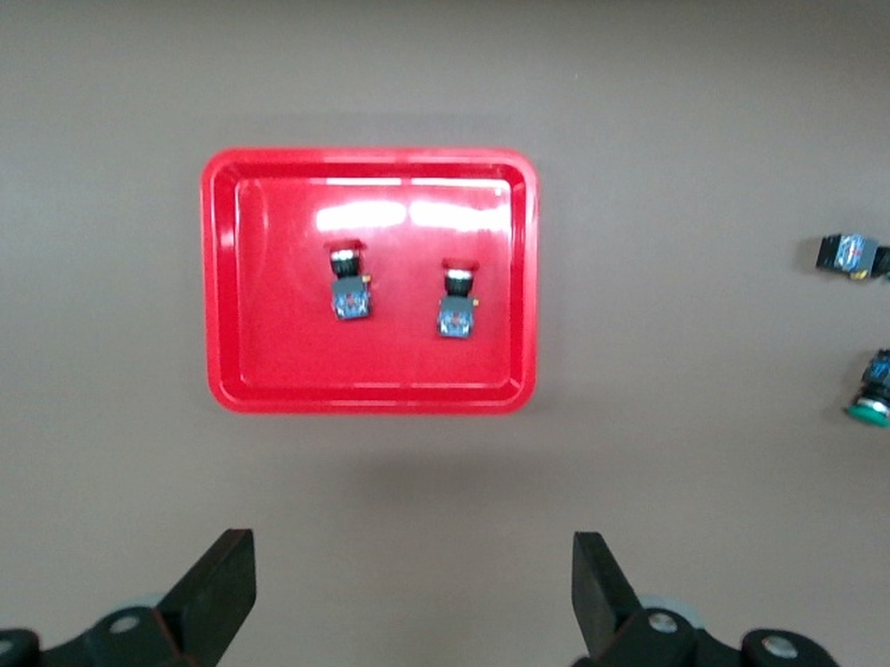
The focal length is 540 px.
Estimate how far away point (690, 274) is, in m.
0.562
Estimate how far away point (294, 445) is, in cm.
58.0
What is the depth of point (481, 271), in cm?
56.1
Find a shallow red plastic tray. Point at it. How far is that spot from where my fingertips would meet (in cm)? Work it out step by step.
Where the fingertips would meet: at (415, 543), depth ~ 16.4 cm
Shallow red plastic tray: at (422, 207), depth ~ 55.5 cm
Forward = object depth - fingertip depth = 55.5 - 16.4 = 39.1 cm
Right of the fingertips ~ -1.8 cm
Down from the fingertips ~ -19.8 cm
Distance = sqrt(forward**2 + right**2 + down**2) = sqrt(39.1**2 + (-1.8)**2 + (-19.8)**2) = 43.9 cm
